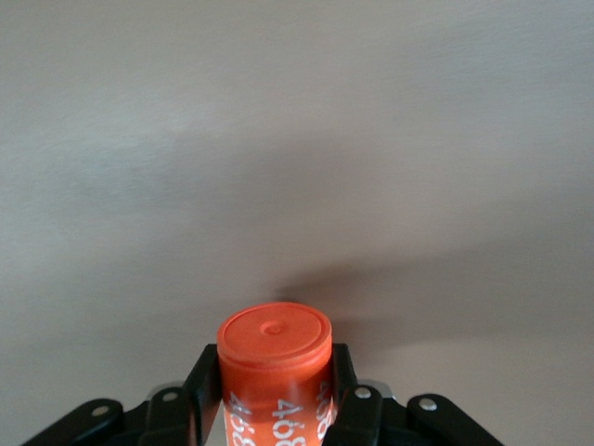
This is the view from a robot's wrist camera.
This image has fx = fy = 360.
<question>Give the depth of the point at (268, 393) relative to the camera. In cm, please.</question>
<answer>~12.3 centimeters</answer>
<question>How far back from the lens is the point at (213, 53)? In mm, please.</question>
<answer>~144 millimeters</answer>
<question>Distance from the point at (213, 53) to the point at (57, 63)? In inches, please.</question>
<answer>~2.7 inches</answer>
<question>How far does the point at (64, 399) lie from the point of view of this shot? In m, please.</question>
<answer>~0.212 meters</answer>
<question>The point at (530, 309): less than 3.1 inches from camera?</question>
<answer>no</answer>
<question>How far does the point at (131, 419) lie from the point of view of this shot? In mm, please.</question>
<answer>~111 millimeters</answer>
